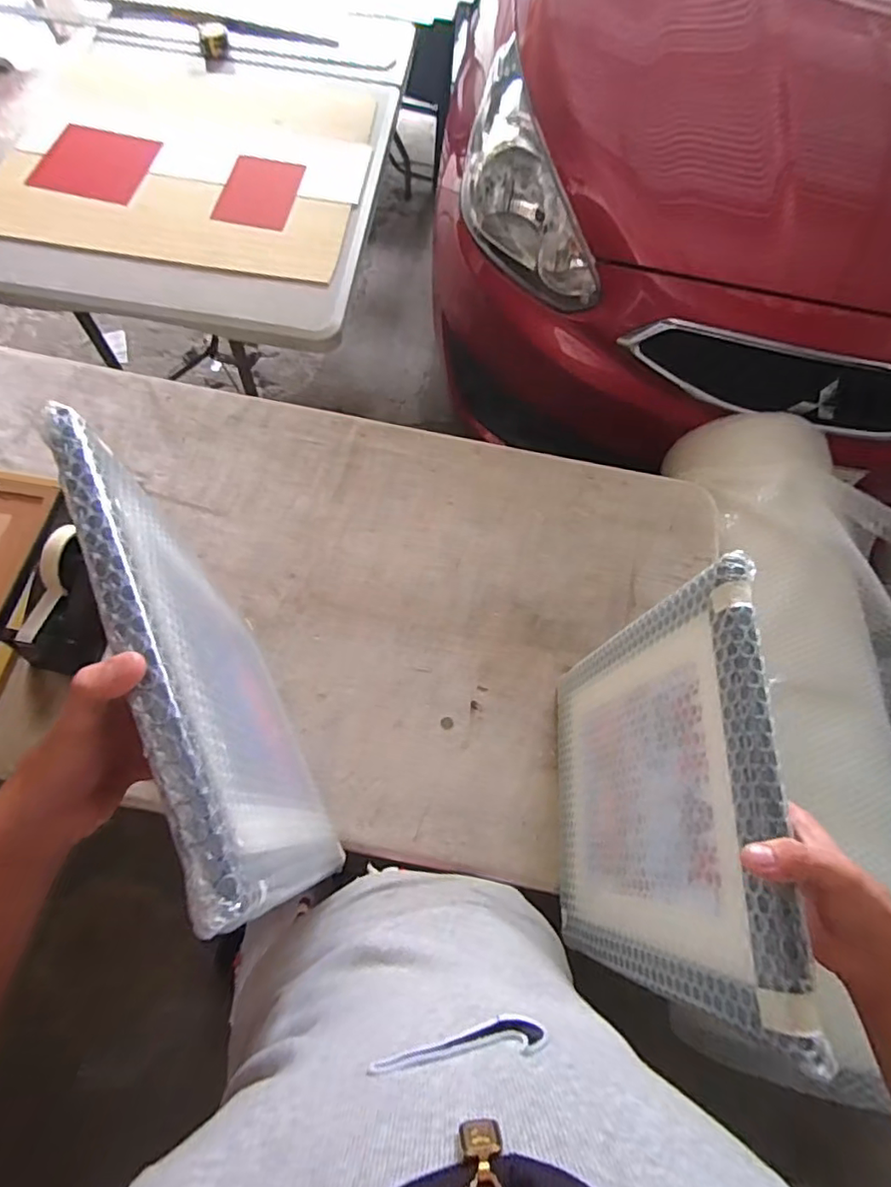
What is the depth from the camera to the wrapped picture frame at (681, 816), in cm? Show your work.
Opposite edges: (727, 553), (814, 1079)
True size across the view ≈ 48.2 cm
Apparent size = √((814 - 727)² + (1079 - 553)²) = 533 px
Focal length ≈ 560 px
Depth = focal length × true size / apparent size = 560 × 48.2 / 533 = 50.6 cm
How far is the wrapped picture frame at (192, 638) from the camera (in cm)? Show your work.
Opposite edges: (64, 405), (226, 934)
True size across the view ≈ 47.3 cm
Apparent size = √((226 - 64)² + (934 - 405)²) = 553 px
Depth = focal length × true size / apparent size = 560 × 47.3 / 553 = 47.9 cm
